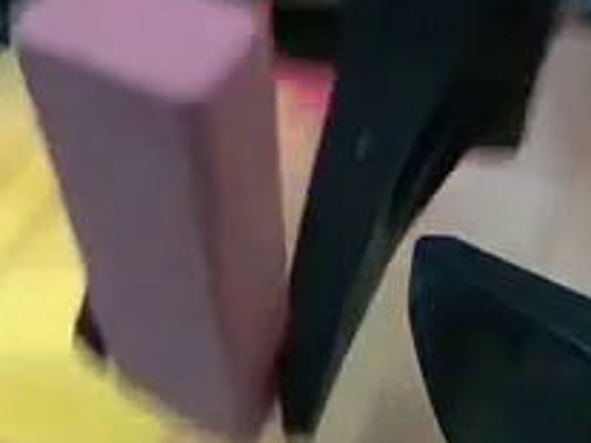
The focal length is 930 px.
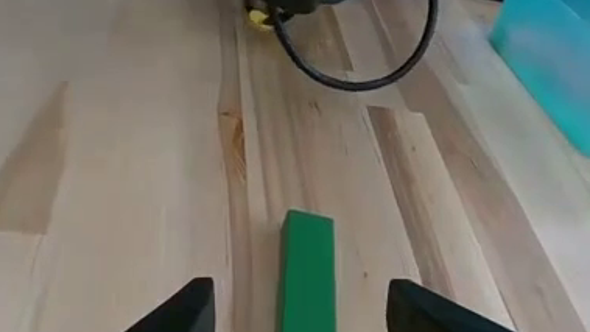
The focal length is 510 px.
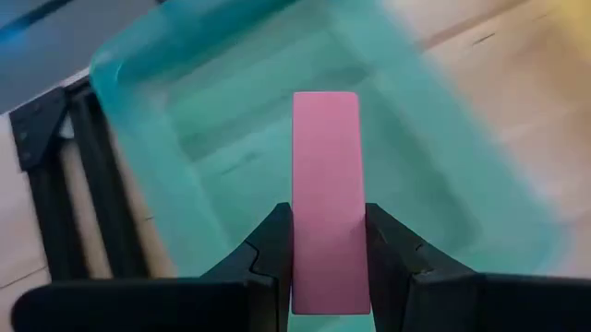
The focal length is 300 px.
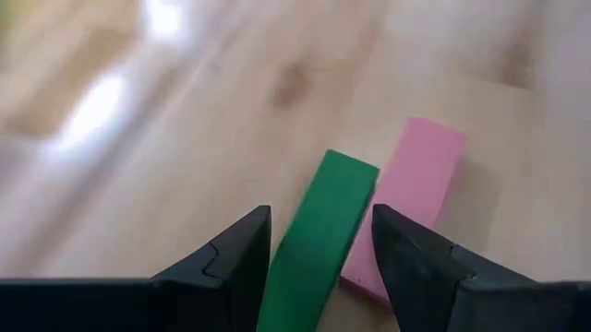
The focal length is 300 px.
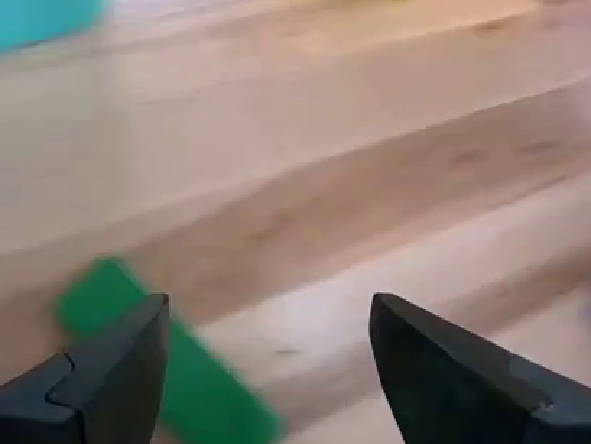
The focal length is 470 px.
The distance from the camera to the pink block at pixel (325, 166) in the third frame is 9.9cm.
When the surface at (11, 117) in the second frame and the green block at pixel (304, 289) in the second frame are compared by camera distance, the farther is the surface at (11, 117) in the second frame.
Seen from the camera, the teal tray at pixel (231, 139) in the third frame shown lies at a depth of 25.3cm.
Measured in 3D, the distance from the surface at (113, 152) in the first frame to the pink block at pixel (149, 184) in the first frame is 0.6cm.
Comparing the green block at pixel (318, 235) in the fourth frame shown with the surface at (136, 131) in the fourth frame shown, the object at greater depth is the surface at (136, 131) in the fourth frame shown.
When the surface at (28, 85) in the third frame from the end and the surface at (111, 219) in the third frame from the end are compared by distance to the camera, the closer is the surface at (111, 219) in the third frame from the end.
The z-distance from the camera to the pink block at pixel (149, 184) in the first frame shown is 10.5cm.
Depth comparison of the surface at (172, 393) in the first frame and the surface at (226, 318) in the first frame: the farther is the surface at (172, 393) in the first frame.
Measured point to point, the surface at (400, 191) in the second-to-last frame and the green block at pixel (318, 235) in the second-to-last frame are 3.5cm apart.
